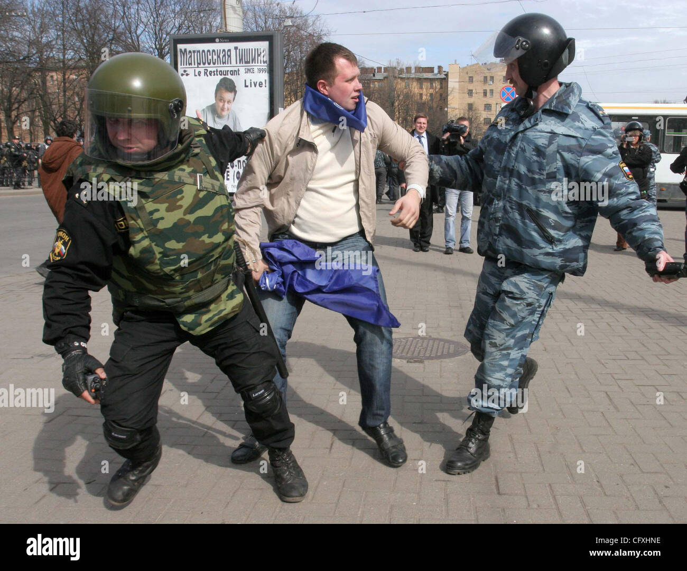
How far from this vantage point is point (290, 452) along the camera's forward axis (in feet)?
10.2

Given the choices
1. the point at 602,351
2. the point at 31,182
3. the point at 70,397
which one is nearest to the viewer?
the point at 70,397

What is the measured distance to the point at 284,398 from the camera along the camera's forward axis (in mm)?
3365

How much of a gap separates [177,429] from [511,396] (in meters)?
1.93

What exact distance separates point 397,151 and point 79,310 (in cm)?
179

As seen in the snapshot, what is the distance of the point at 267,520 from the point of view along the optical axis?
113 inches

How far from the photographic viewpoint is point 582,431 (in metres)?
3.72

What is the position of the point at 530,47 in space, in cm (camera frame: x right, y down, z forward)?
(87, -110, 305)

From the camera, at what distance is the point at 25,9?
100 feet

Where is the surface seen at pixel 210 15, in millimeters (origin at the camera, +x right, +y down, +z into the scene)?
(-8678, -17599, 42969)

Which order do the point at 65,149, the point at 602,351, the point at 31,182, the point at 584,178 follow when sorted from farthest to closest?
the point at 31,182 → the point at 65,149 → the point at 602,351 → the point at 584,178

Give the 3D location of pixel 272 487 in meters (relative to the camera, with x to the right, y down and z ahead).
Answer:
(-0.34, 0.97, 3.19)

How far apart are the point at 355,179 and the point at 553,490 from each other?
178 centimetres

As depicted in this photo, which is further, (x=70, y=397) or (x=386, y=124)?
(x=70, y=397)

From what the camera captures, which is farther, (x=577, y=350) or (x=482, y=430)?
(x=577, y=350)

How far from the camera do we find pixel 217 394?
4395 millimetres

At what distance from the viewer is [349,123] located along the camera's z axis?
3254 mm

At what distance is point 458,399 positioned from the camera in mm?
4277

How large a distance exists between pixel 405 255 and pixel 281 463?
24.5 ft

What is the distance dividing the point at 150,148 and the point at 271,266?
37.6 inches

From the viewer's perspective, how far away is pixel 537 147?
3035 millimetres

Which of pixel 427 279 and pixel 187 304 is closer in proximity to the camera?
pixel 187 304

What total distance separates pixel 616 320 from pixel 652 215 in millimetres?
3573
